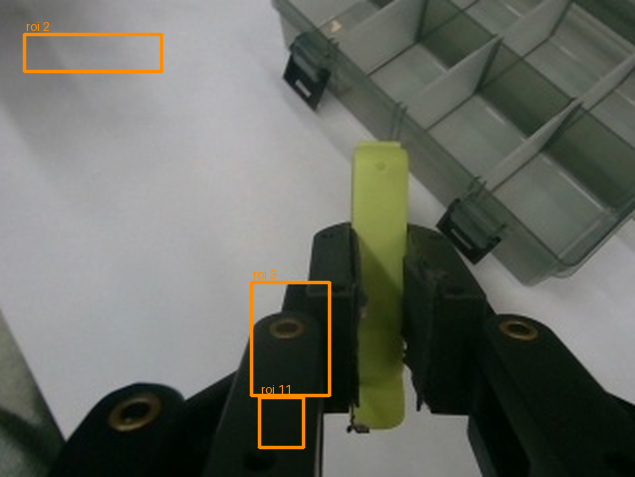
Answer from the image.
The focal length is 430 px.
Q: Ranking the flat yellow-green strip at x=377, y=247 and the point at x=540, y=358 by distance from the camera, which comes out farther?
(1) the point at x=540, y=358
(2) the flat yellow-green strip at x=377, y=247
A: (2)
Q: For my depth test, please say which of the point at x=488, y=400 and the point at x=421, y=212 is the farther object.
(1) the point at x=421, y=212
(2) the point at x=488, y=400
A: (1)
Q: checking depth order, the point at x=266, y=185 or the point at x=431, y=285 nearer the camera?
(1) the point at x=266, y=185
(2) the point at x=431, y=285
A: (2)
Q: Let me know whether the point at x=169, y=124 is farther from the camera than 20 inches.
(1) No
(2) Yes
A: (1)
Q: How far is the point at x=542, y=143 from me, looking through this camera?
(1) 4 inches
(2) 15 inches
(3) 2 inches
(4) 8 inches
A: (4)
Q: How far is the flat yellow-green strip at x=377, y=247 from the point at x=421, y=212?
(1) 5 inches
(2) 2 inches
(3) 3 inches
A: (1)
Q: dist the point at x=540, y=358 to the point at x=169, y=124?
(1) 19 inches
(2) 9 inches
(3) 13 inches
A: (2)
